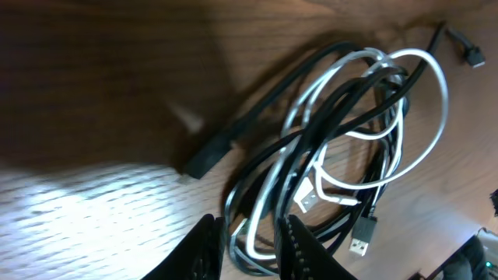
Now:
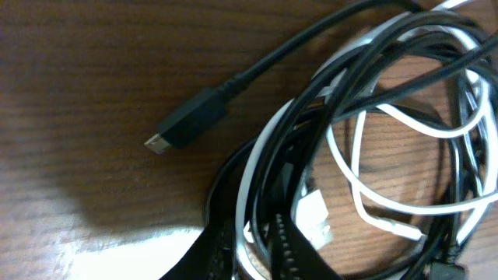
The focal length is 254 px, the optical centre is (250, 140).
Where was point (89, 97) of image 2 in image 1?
[138, 147]
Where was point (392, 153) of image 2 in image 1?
[342, 144]
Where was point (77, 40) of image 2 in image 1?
[127, 107]
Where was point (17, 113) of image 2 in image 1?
[85, 170]
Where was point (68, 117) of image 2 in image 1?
[123, 165]
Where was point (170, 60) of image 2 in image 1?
[196, 109]
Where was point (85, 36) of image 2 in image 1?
[133, 103]
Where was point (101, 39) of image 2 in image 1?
[145, 103]
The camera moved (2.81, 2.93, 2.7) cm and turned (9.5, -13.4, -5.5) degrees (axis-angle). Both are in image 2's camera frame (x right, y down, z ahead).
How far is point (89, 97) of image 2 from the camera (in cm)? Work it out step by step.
In image 1: (138, 147)
Lens distortion: small
With the camera's turn undone = (138, 147) rotated by (-9.5, 13.4, 5.5) degrees = (200, 180)
Disparity in x = 200 - 89 = 111 px
Pixels from centre = 200 - 250 = -50 px
Depth = (focal length · move right - pixels from centre · move ahead) / disparity = (254 · 2.81 - (-50) · 2.7) / 111 = (713.74 - (-135)) / 111 = 848.74 / 111 = 7.6 cm
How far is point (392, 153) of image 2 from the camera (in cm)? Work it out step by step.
In image 1: (342, 144)
Lens distortion: small
With the camera's turn undone = (342, 144) rotated by (-9.5, 13.4, 5.5) degrees = (417, 203)
Disparity in y = 203 - 153 = 50 px
Pixels from centre = 203 - 140 = 63 px
Depth = (focal length · move down - pixels from centre · move ahead) / disparity = (254 · 2.93 - 63 · 2.7) / 50 = (744.22 - 170.1) / 50 = 574.12 / 50 = 11.5 cm
